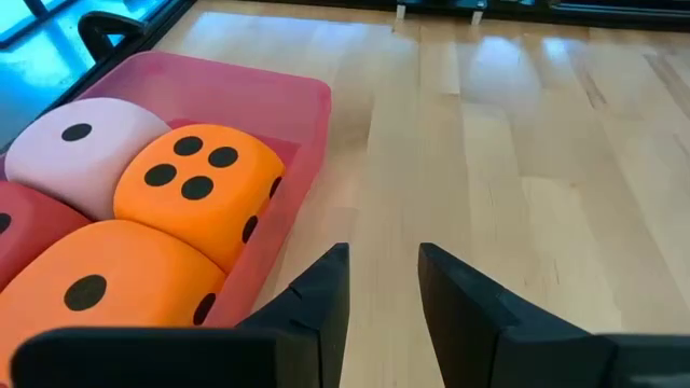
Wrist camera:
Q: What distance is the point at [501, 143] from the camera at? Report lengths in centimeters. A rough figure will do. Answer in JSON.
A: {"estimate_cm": 36}
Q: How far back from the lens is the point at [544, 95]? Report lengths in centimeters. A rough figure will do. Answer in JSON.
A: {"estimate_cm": 42}
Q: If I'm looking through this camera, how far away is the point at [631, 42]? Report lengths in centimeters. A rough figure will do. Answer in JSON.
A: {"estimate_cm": 51}
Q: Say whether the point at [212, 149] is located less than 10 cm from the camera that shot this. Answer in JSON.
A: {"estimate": false}
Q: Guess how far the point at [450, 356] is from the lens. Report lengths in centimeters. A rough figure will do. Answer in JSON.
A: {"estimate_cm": 8}
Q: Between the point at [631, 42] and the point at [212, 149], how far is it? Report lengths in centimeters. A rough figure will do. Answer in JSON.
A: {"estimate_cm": 61}
